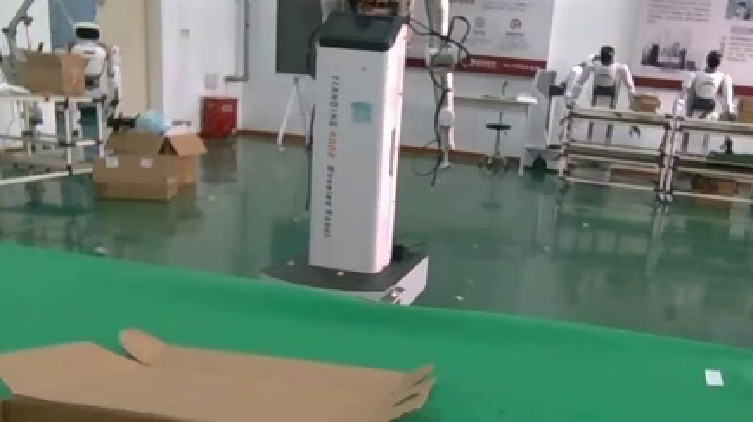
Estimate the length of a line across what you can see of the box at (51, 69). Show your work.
Real size ≈ 27.4 cm
Edges: (50, 93), (52, 52)
Apparent size = √((52 − 50)² + (93 − 52)²) = 41 px
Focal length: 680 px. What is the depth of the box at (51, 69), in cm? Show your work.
Depth = focal length × real size / apparent size = 680 × 27.4 / 41 = 454.4 cm
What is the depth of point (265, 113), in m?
7.00
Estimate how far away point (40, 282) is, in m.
0.81
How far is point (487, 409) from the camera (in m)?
0.60
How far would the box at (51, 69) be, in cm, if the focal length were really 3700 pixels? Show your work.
Depth = focal length × real size / apparent size = 3700 × 27.4 / 41 = 2472.7 cm
